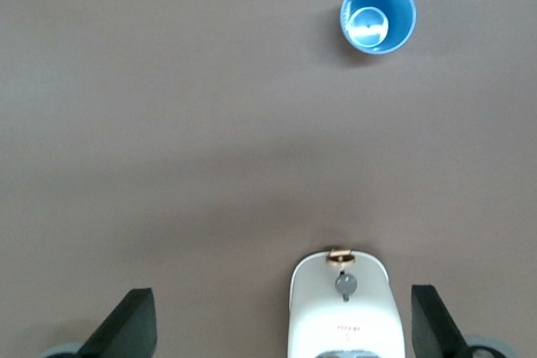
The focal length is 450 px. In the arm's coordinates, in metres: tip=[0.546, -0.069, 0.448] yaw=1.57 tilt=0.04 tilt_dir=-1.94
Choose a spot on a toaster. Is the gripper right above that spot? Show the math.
Toaster: pixel (339, 340)
Where the gripper would land: (315, 143)
Gap right in the image ≈ 0.028 m
Gap up in the image ≈ -0.196 m
Image right, in the arm's axes = (cos(yaw), sin(yaw)) = (cos(1.57), sin(1.57)) = (0.001, 1.000)
Image up, in the arm's axes = (-sin(yaw), cos(yaw)) = (-1.000, 0.001)
Move = gap right × image right + gap up × image up = 0.028 × (0.001, 1.000) + (-0.196) × (-1.000, 0.001) = (0.196, 0.028) m
Goal = tip + move = (0.546, -0.069) + (0.196, 0.028) = (0.742, -0.041) m
Distance to move = √(0.196² + 0.028²) = 0.198 m
Lined up (within 0.02 m)? 0.198 ≥ 0.02, so no
